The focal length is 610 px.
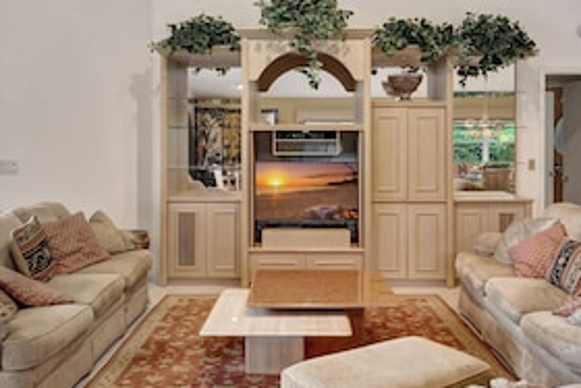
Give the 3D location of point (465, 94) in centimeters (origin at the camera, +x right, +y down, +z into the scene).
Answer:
(163, -93, 552)

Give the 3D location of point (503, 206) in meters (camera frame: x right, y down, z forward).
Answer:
(1.87, 0.10, 5.30)

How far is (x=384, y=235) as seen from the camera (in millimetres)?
5335

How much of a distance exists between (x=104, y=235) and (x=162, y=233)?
2.60 ft

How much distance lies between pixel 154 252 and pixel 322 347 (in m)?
2.41

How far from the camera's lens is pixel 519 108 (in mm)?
5633

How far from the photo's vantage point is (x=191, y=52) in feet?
17.3

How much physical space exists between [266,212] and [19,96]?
222 centimetres

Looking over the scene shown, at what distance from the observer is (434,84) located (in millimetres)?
5438

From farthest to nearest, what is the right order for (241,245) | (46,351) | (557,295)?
1. (241,245)
2. (557,295)
3. (46,351)

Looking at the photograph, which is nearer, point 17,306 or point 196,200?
point 17,306

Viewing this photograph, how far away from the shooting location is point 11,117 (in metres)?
4.92

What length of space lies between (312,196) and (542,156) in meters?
2.32

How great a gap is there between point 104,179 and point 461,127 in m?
3.25

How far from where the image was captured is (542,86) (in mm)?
5637

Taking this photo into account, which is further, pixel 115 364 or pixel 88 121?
pixel 88 121

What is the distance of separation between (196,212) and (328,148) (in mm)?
1295

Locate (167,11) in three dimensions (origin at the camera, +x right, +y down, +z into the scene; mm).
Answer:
(-1162, -1737, 5664)

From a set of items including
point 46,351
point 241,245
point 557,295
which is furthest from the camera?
point 241,245

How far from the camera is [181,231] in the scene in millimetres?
5418

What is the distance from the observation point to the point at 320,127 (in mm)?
5108

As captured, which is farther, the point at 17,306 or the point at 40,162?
the point at 40,162

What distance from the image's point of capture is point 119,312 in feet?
13.2
